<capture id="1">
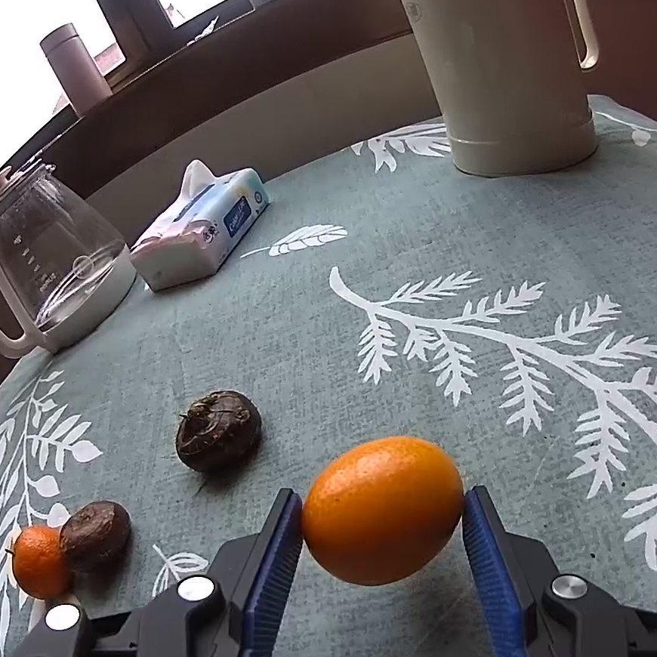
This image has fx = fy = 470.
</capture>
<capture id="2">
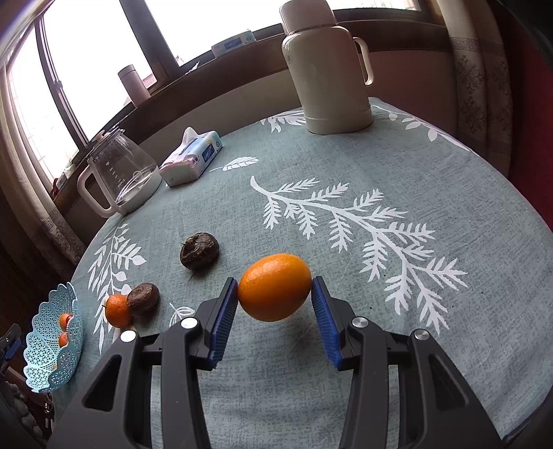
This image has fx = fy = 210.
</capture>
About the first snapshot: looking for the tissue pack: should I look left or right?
left

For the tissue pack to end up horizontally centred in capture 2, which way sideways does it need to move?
right

